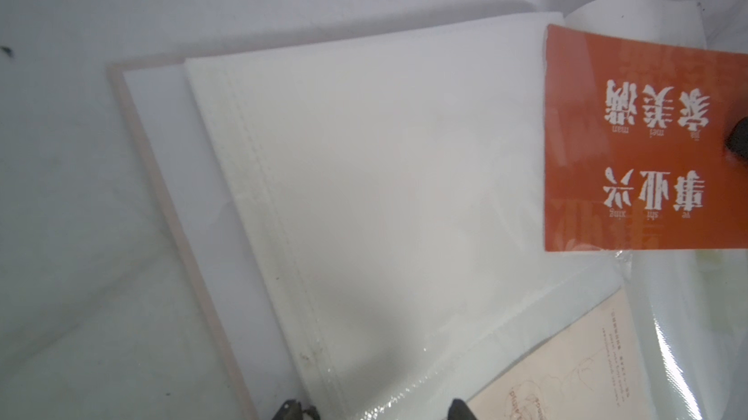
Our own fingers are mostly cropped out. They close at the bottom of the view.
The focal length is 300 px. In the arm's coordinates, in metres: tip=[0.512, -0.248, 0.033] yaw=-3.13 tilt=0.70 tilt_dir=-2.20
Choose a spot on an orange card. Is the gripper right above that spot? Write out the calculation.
Orange card: at (648, 185)
Going straight down, the gripper lands at: (354, 402)
Error right in the image ≈ 0.154 m
Error up in the image ≈ 0.081 m
Image right, in the arm's axes = (cos(yaw), sin(yaw)) = (cos(-3.13), sin(-3.13)) = (-1.000, -0.012)
Image up, in the arm's axes = (-sin(yaw), cos(yaw)) = (0.012, -1.000)
Move = error right * image right + error up * image up = 0.154 * (-1.000, -0.012) + 0.081 * (0.012, -1.000) = (-0.153, -0.083) m
New position = tip + move = (0.512, -0.248) + (-0.153, -0.083) = (0.359, -0.331) m
Distance to move = sqrt((-0.153)^2 + (-0.083)^2) = 0.174 m
Lined up (within 0.02 m)? 0.174 >= 0.02, so no
